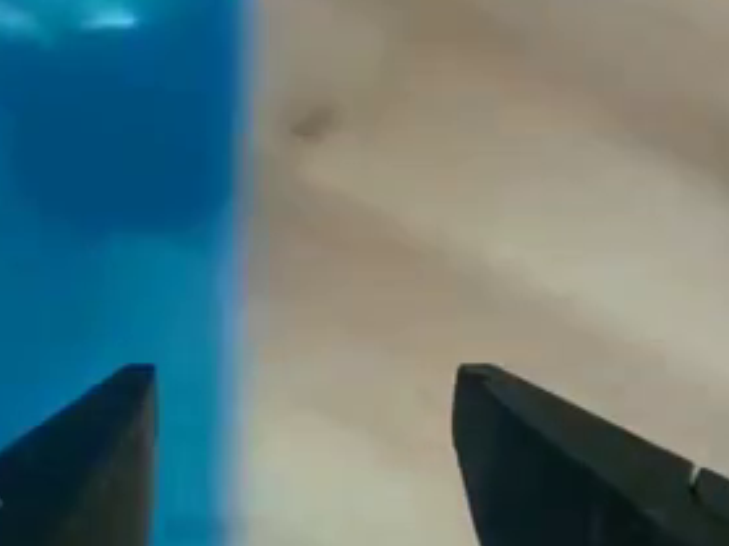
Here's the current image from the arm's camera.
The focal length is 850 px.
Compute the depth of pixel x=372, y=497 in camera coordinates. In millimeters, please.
About 208 mm.
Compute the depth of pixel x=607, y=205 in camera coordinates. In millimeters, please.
About 191 mm.
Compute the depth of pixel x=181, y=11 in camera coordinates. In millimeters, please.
About 154 mm.
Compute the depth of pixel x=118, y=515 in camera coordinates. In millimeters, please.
About 82 mm.
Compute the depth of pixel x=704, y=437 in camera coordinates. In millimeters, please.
About 212 mm.
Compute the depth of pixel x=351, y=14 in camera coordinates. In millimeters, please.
About 169 mm.
